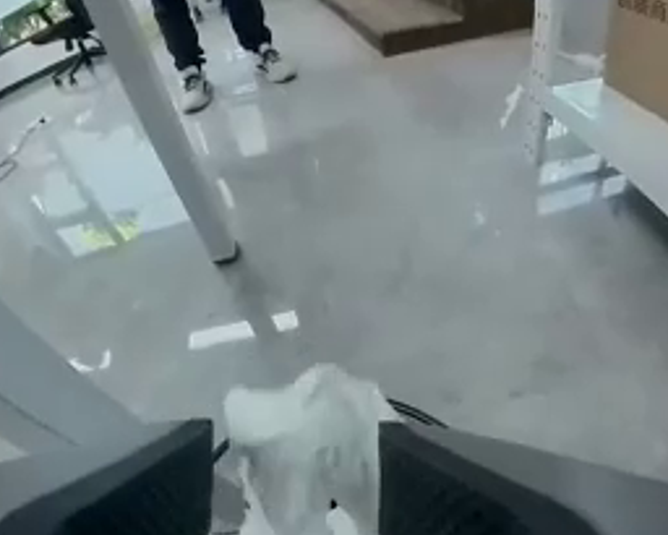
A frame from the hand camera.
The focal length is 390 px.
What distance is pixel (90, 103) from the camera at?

187.2 cm

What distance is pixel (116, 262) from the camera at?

86.7 cm

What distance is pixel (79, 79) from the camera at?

237.6 cm

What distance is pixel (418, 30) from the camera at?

133.8 cm

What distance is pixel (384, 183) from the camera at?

87.7 cm

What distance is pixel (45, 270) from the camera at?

90.3 cm

